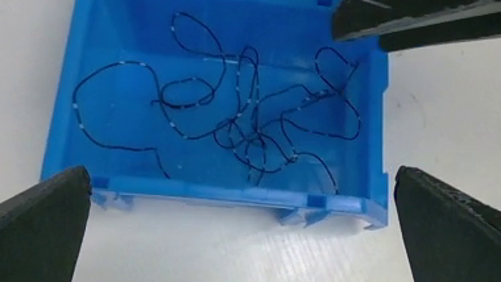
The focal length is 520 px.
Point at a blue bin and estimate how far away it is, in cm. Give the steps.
Pixel: (128, 4)
Edges: (61, 77), (383, 110)
Span in the image = √((383 - 61)² + (110 - 77)²) = 324 px
Real span ≈ 23.8 cm
Distance = focal length × real span / span in the image = 520 × 23.8 / 324 = 38.2 cm
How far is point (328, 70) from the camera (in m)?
0.46
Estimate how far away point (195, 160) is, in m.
0.43
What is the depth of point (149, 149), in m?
0.43
